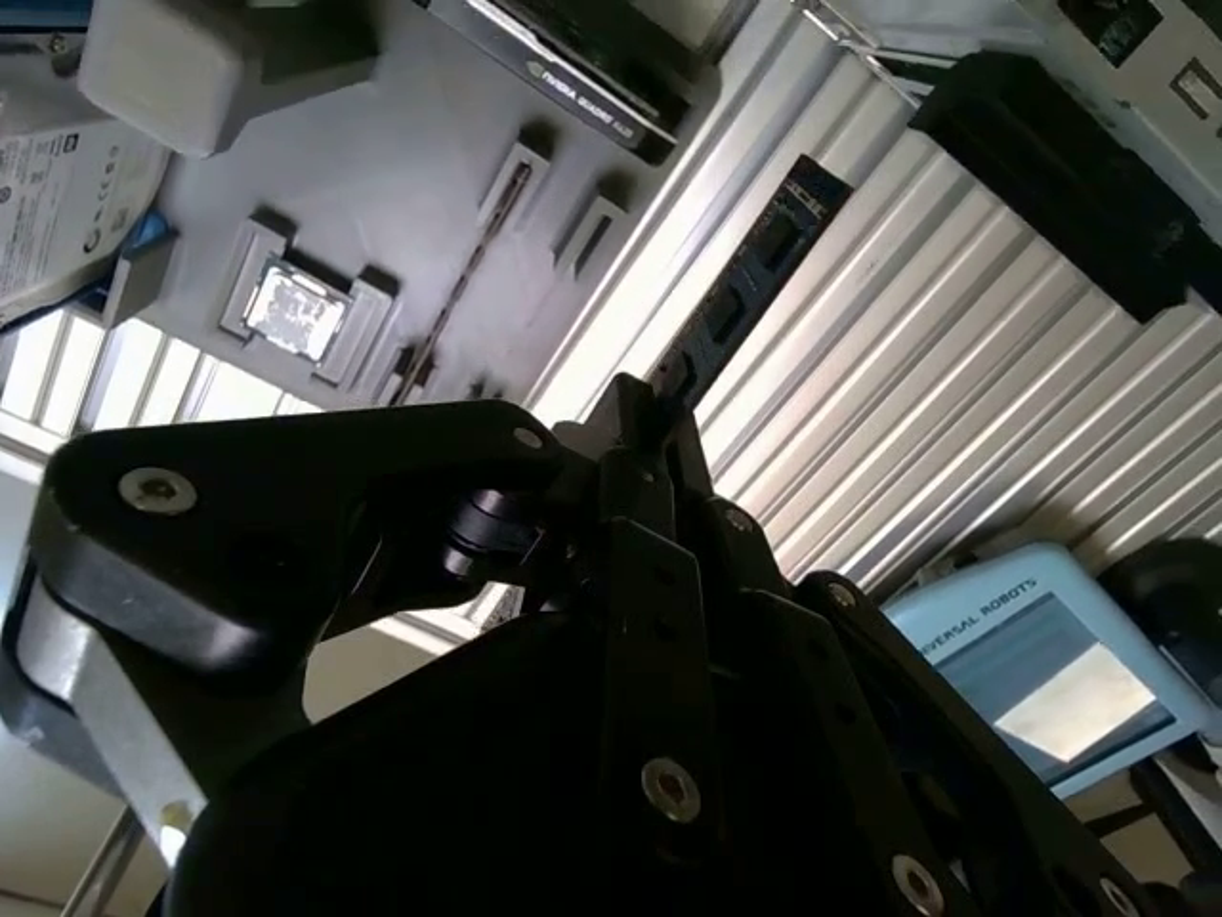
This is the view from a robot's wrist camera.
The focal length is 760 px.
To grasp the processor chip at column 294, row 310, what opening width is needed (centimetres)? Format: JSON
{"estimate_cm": 3.7}

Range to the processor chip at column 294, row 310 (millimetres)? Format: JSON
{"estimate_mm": 317}

